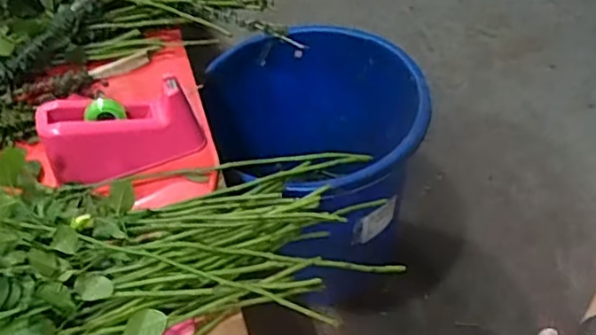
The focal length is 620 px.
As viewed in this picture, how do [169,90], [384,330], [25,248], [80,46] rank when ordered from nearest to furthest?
[25,248], [169,90], [80,46], [384,330]

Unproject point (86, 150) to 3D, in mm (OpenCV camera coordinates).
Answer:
(-279, -23, 820)

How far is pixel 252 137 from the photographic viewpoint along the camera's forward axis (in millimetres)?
1689

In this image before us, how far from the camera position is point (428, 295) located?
157.1 cm

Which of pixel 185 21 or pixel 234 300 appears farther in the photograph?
pixel 185 21

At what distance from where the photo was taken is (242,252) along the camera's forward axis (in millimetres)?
721

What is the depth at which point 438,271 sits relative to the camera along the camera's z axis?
5.292ft

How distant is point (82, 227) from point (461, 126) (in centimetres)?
139.7

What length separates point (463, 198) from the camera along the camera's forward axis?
68.45 inches

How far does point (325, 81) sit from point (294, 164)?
714 millimetres

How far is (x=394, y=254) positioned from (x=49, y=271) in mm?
1111

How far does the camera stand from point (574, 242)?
60.16 inches

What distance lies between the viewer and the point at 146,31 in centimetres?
107.9

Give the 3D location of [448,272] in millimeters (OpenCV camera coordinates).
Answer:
(389, 272, 1607)

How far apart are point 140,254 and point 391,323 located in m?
0.945

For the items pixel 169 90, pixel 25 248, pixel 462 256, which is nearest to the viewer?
pixel 25 248

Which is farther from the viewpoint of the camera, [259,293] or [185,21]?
[185,21]

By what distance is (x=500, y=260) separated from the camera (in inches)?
63.51

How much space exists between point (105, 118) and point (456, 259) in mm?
1094

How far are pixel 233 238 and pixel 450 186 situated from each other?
1.144 metres

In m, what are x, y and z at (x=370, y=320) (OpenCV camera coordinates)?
(0.175, 0.371, 1.504)

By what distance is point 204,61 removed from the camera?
4.818 ft

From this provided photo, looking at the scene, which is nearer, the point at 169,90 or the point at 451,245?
the point at 169,90
